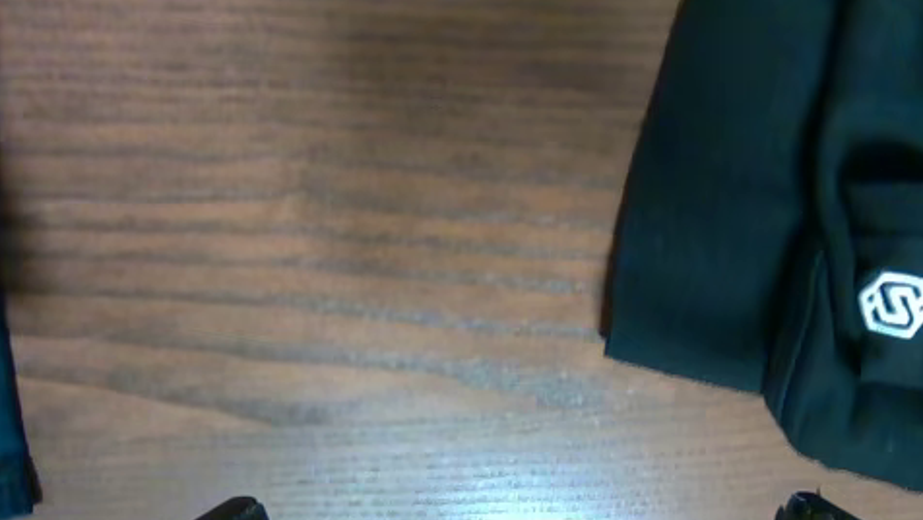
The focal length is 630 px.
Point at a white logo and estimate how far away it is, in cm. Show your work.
Position in the image: (896, 297)
Endpoints: (890, 336), (902, 273)
Size in the image = √((902 - 890)² + (336 - 273)²) = 64 px
Physical size ≈ 1.7 cm
Depth = focal length · physical size / size in the image = 630 · 1.7 / 64 = 16.7 cm
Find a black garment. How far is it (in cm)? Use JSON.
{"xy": [892, 132], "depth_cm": 19.0}
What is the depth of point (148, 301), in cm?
18.9
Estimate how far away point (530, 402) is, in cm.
20.2
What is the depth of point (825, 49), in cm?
19.6
